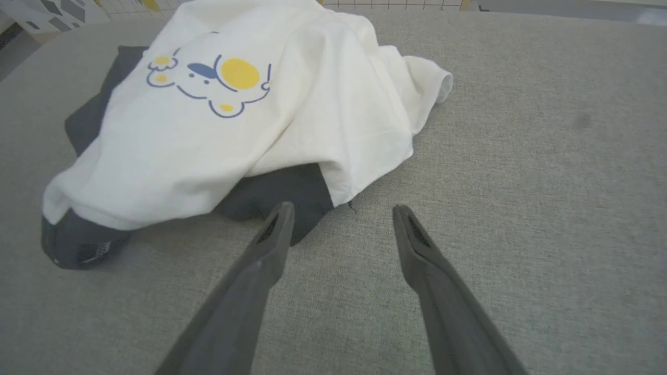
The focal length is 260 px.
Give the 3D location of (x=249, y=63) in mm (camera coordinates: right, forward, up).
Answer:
(-52, 162, 78)

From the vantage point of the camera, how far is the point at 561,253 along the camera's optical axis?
0.14m

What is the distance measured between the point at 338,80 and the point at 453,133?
0.10 metres

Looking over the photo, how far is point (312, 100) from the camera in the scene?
0.446 ft

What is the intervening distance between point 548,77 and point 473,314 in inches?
9.66

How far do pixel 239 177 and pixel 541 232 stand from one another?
178 mm

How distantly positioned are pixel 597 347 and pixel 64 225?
289mm

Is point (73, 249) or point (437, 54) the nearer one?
point (73, 249)

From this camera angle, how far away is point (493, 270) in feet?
0.47

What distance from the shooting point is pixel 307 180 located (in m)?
0.15

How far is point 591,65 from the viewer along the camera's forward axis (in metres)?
0.22

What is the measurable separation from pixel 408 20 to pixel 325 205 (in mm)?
251

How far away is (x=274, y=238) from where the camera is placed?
86 mm

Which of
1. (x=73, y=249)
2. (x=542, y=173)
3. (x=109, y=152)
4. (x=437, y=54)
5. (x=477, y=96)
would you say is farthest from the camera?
(x=437, y=54)

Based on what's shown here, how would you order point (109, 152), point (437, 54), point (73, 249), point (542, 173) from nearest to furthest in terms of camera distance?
point (109, 152)
point (73, 249)
point (542, 173)
point (437, 54)

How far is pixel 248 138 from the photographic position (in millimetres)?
141

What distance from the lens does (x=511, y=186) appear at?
6.50 inches

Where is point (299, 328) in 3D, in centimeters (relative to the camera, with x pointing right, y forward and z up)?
(-1.8, 13.9, -7.7)

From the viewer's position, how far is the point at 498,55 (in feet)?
0.76

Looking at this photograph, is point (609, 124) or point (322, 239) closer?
point (322, 239)

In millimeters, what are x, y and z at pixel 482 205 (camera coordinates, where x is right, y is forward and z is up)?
(94, 161, -12)

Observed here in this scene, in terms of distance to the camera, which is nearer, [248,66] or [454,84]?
[248,66]

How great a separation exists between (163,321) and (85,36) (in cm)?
46.5
